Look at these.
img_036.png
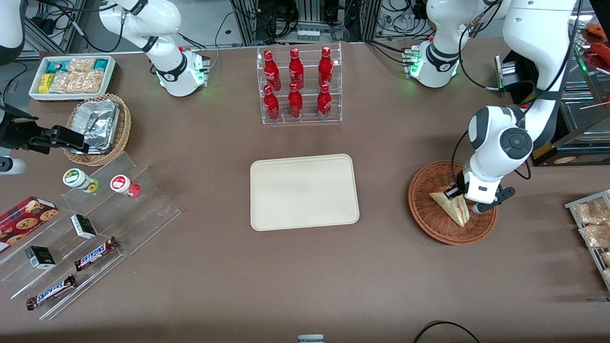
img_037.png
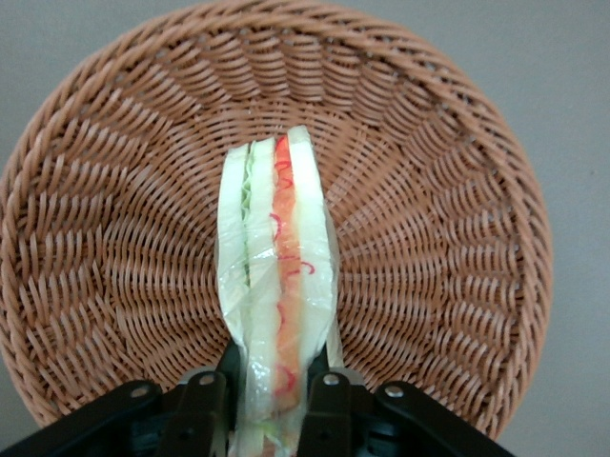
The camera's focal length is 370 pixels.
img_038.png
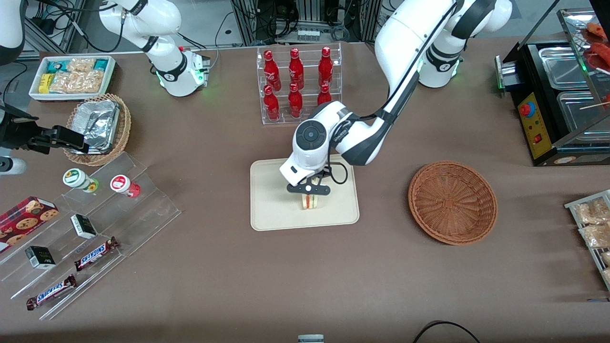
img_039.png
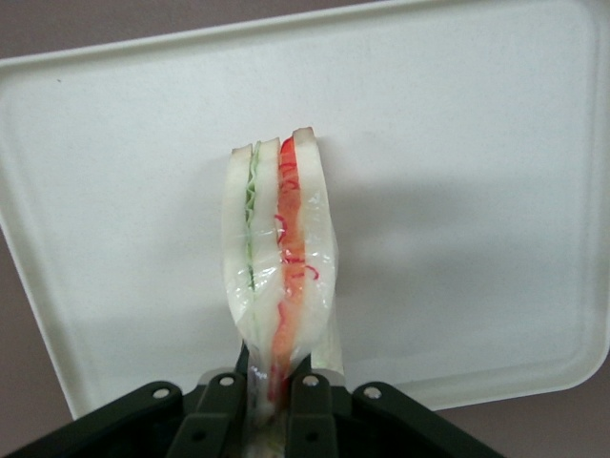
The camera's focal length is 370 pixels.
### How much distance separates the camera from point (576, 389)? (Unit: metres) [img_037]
0.259

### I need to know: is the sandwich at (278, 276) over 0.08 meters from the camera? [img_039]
yep

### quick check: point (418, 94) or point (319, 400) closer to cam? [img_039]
point (319, 400)

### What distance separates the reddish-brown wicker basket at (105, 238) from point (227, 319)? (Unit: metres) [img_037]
0.133

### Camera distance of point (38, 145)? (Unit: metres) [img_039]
0.220

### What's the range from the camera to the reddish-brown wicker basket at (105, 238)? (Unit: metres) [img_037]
0.231

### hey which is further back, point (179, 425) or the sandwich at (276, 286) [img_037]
sandwich at (276, 286)

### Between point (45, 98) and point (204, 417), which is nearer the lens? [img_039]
point (204, 417)

